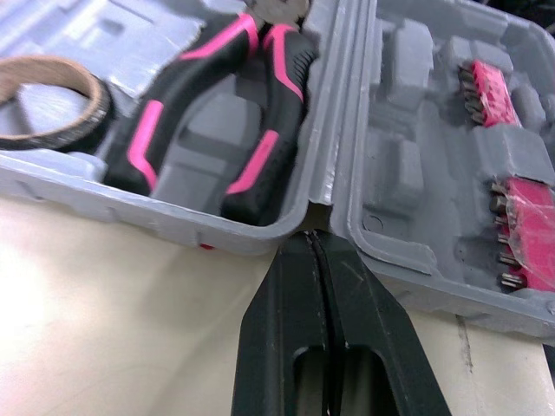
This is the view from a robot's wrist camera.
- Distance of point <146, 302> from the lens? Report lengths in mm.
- 97 mm
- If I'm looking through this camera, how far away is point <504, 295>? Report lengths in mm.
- 101 mm
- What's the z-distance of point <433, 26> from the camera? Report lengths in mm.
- 202 mm
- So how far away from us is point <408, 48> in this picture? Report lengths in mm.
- 169 mm
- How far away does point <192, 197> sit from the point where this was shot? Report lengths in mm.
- 109 mm
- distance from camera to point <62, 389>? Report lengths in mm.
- 82 mm
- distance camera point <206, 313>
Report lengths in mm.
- 98 mm
